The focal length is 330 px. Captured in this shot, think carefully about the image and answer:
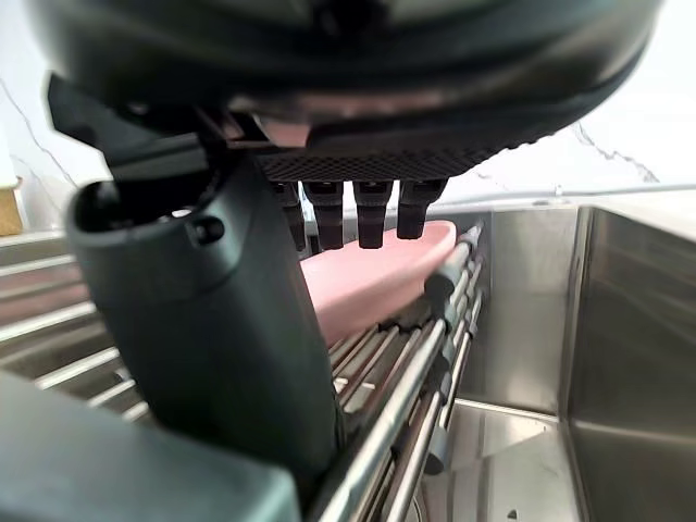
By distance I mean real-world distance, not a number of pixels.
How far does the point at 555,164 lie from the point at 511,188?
0.052 m

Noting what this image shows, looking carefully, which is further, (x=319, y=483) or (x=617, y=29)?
(x=319, y=483)

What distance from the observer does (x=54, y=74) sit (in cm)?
5.0

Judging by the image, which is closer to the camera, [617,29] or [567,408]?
[617,29]

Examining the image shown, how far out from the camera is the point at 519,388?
0.331 metres

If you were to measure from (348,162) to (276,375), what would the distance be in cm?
4.9

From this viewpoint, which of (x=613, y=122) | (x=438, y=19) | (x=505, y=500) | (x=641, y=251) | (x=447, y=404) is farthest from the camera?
(x=613, y=122)

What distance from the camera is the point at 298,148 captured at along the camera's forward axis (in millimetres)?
64

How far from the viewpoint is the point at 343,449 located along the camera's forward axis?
8.9 centimetres

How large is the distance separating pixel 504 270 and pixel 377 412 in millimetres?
235

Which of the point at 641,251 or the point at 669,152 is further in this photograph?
the point at 669,152

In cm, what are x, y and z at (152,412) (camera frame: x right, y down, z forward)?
(-3.6, 2.7, 6.0)

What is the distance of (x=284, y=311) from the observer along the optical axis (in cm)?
6.1

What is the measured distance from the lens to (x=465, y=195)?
0.431m

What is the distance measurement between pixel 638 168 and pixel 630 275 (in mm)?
211

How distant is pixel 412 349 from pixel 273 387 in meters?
0.099

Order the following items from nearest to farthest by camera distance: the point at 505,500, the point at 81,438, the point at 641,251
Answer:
1. the point at 81,438
2. the point at 641,251
3. the point at 505,500

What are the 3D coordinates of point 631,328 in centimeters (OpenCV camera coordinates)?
(19.4, 4.4, 22.5)

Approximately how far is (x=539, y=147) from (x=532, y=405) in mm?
290

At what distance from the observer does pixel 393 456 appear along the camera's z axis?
0.388ft

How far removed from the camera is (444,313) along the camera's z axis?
0.554 feet

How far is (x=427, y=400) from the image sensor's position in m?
0.145

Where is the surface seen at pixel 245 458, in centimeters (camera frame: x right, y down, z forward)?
(-1.9, 3.5, 6.0)
